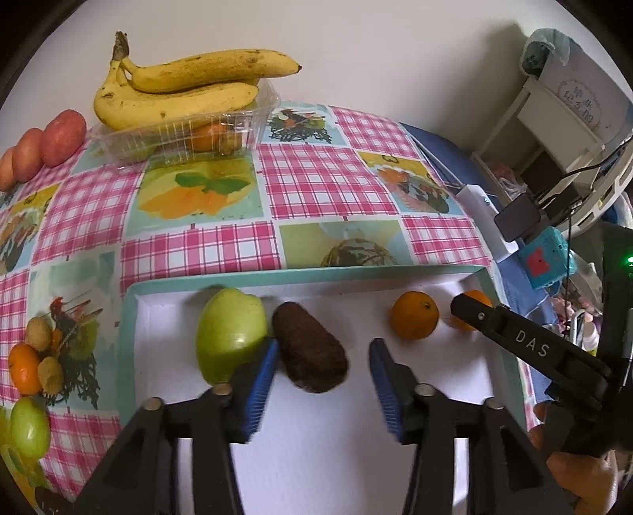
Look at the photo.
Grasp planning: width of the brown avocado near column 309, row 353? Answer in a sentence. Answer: The true width of the brown avocado near column 309, row 353 is 1.3 inches.
